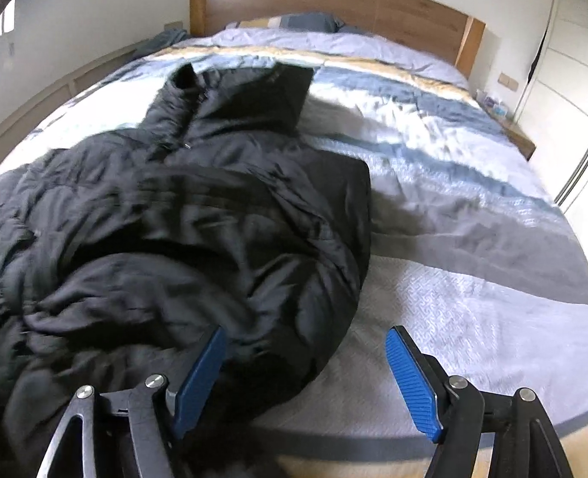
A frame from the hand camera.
Roughly how far is pixel <461, 188> from pixel <265, 269> in the actual scene?
a. 195 millimetres
b. 341 millimetres

b.

How much extra distance from the camera does pixel <461, 188> have compared with pixel <219, 162>?
a. 46 millimetres
b. 73 millimetres

b.

Pixel <410, 115> or pixel <296, 329>, which one's closer?
a. pixel <296, 329>
b. pixel <410, 115>

a.

Say whether pixel <446, 241> is located less than 600 millimetres from the camera that shot this.
a. Yes
b. No

a.

whether pixel <265, 269> is farther from the viewer than pixel <258, 145>
a. No
b. Yes

a.

How far from pixel <296, 329> is pixel <219, 162>?
a. 103 millimetres
b. 198 millimetres

b.

